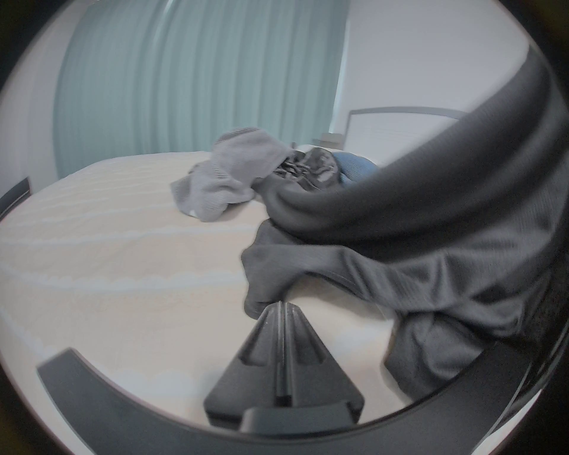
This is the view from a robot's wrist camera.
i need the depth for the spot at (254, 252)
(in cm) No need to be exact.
~13 centimetres.

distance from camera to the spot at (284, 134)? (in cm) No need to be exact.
~128 centimetres.

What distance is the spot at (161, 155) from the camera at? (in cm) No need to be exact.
~70 centimetres.

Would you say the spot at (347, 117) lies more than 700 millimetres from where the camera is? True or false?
True.

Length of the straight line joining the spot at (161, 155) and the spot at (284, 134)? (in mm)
~1026 millimetres.

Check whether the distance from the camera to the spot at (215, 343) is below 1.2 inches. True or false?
False.

